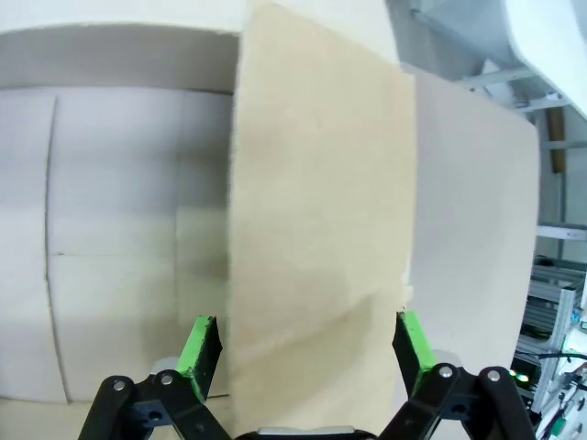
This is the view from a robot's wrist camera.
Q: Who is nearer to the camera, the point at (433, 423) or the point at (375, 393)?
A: the point at (433, 423)
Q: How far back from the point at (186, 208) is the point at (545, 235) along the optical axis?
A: around 94.5 cm
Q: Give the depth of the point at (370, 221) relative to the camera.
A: around 16.2 cm
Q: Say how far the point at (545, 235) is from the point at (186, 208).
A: around 152.0 cm
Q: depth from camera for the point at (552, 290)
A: around 117.2 cm
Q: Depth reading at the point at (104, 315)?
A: around 21.4 cm
